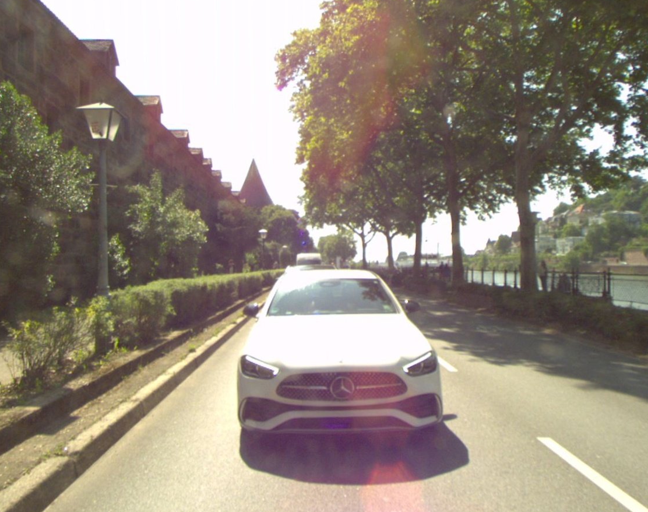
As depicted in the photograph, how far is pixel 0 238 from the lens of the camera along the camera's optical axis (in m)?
10.5

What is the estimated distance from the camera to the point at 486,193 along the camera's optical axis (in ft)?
148

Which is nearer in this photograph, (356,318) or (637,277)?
(356,318)

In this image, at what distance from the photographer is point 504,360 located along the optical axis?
9.13 meters

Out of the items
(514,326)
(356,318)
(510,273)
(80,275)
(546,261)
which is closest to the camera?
(356,318)

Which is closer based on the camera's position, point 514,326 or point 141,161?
point 514,326

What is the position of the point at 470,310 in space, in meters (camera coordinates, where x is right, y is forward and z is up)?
(5.13, 18.85, -1.95)

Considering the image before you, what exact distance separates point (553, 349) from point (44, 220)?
36.6ft

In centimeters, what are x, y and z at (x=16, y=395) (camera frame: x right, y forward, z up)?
(-311, 521, -141)

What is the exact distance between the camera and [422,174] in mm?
42011

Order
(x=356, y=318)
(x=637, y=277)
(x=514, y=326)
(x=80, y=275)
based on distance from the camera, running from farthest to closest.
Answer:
(x=80, y=275) → (x=637, y=277) → (x=514, y=326) → (x=356, y=318)

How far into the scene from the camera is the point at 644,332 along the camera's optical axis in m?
9.58

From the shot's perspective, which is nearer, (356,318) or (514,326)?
(356,318)

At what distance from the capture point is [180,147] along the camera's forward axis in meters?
31.8

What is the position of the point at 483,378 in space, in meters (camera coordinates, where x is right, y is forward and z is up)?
(2.26, 7.62, -1.76)

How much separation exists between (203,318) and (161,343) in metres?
3.21

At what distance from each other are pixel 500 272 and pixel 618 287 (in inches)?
687

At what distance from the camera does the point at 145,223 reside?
19474 millimetres

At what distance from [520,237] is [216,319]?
1252 cm

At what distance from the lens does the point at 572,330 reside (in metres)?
12.4

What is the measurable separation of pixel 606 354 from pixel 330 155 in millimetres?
34681

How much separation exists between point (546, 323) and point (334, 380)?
425 inches

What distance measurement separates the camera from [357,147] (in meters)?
35.7
